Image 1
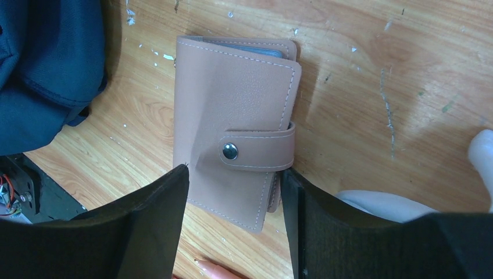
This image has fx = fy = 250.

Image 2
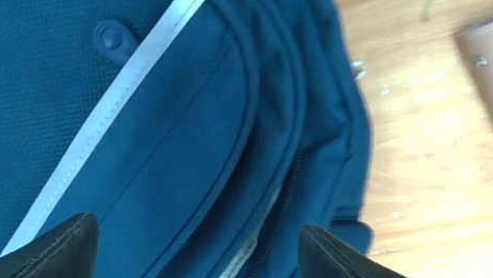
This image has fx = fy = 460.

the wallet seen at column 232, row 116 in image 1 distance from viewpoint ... 13.1 centimeters
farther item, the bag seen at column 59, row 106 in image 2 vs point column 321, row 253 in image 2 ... the bag seen at column 59, row 106 in image 2
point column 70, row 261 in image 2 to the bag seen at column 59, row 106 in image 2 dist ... 10.2 centimeters
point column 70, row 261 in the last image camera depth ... 11.7 centimeters
